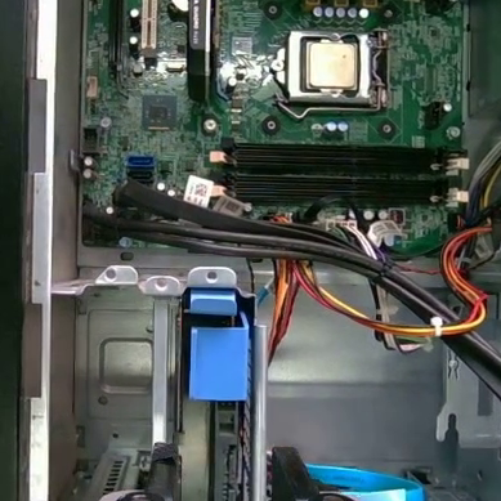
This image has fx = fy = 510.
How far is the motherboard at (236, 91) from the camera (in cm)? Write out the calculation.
Real span ≈ 24.4 cm
Opposite edges: (83, 86), (462, 100)
Span in pixels = √((462 − 83)² + (100 − 86)²) = 379 px
Distance from the camera = focal length × real span ÷ span in pixels = 510 × 24.4 ÷ 379 = 32.8 cm
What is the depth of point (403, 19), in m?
0.33
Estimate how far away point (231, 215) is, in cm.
25.4
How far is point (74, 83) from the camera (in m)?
0.31
